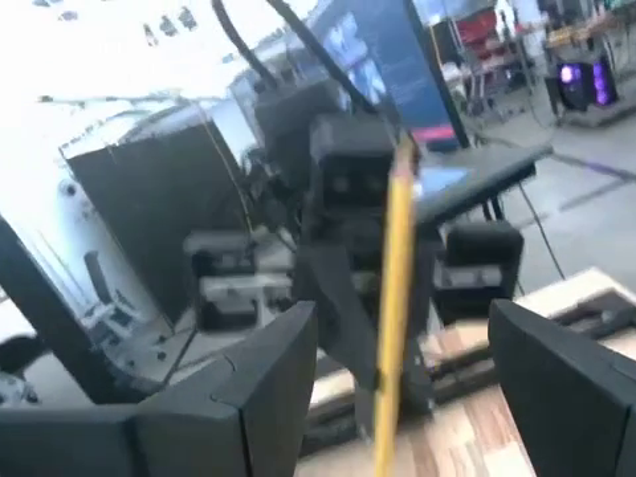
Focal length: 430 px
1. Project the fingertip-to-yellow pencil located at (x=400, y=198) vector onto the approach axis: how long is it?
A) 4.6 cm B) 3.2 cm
A
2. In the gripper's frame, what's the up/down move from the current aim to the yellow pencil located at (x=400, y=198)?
up: 1.8 cm
